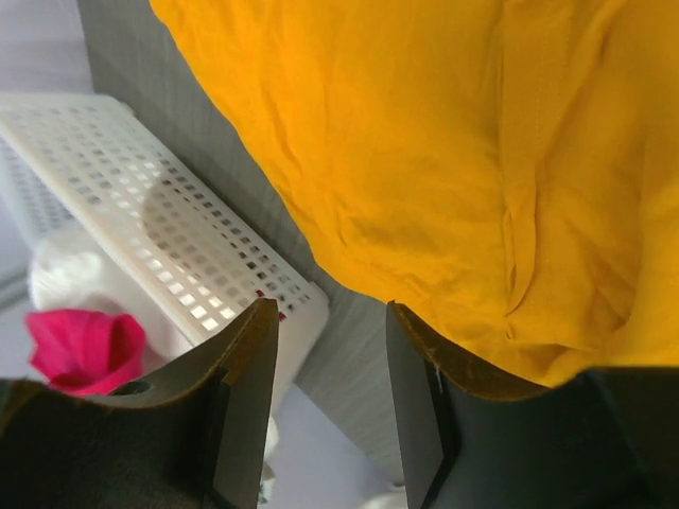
- please estimate depth for the spot at pixel (144, 183)
Roughly is fine.
- Around 300 mm
- please estimate depth for the spot at pixel (203, 76)
Roughly is fine.
- Around 254 mm
- please estimate depth for the spot at pixel (221, 341)
Roughly is fine.
- Around 100 mm
- please estimate depth for the spot at pixel (530, 174)
Roughly is fine.
- Around 160 mm
